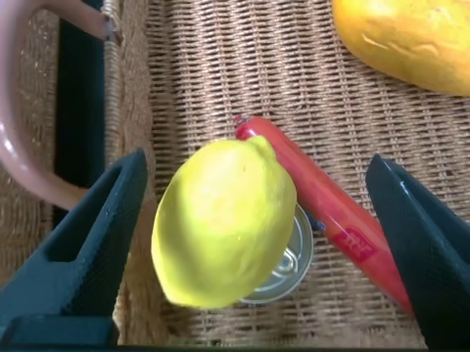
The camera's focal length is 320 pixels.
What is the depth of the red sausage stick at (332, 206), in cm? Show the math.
True size ≈ 2.4 cm
Opposite edges: (318, 221), (345, 193)
Size in the image = sqrt((345 - 318)^2 + (221 - 193)^2) = 39 px
Distance from the camera = focal length * true size / size in the image = 320 * 2.4 / 39 = 19.7 cm
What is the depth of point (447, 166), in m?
0.223
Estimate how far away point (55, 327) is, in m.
0.064
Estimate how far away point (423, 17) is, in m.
0.187
